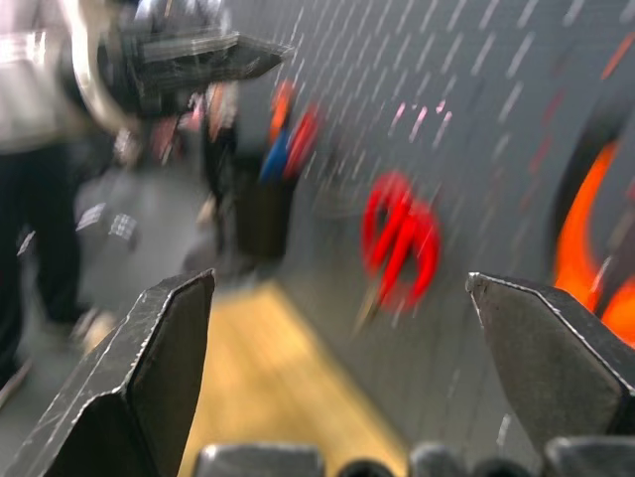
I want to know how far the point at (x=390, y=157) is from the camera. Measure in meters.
Roughly 0.324 meters.

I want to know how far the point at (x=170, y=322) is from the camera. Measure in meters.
Roughly 0.073 meters.

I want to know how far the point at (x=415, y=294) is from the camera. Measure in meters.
Roughly 0.329 meters.

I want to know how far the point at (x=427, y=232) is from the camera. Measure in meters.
Roughly 0.296 meters.

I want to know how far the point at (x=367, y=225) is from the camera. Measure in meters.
Roughly 0.347 meters.

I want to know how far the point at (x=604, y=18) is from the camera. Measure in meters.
Roughly 0.177 meters.

